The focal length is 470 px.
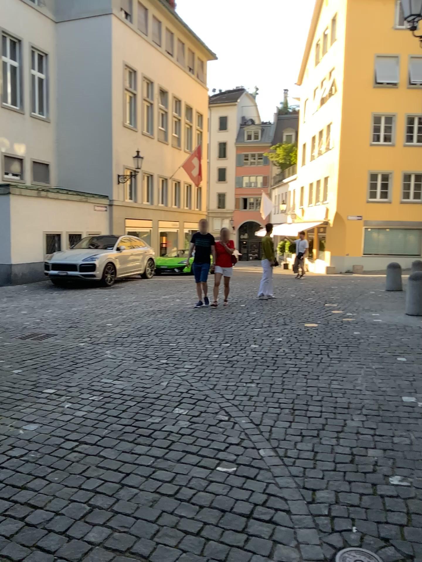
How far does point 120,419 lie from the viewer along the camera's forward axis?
3.25 meters

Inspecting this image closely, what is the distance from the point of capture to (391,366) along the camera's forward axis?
175 inches

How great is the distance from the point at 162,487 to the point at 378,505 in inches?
41.5

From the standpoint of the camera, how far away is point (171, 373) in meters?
4.41

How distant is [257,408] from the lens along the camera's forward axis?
3521 mm

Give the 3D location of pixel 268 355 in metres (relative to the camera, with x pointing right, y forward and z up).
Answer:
(0.62, 4.98, -0.86)

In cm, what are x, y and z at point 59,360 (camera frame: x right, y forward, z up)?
(-155, 480, -88)

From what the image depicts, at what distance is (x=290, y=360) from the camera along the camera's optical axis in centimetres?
479

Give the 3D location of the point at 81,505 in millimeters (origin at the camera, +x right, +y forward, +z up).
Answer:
(-604, 2186, -1080)

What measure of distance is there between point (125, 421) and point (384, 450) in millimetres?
1684

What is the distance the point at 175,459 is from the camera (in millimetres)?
2682

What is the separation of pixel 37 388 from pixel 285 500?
2.42m

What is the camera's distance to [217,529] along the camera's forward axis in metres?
2.06

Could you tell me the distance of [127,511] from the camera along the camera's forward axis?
7.04 ft

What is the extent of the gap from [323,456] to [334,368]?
1798mm

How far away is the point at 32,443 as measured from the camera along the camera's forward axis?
283cm
